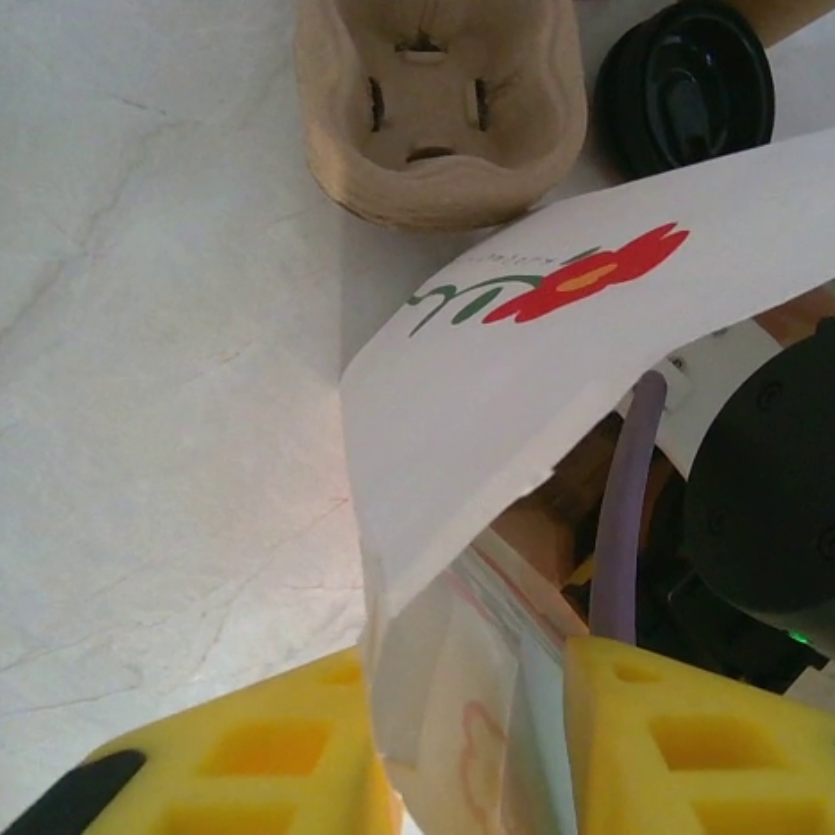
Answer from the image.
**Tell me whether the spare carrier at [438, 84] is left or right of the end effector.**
left

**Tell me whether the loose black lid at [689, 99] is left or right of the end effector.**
right

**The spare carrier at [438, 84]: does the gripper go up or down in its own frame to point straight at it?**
up

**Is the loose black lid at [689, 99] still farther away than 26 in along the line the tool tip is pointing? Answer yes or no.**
No.

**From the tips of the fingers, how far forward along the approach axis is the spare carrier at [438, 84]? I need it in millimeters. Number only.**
254

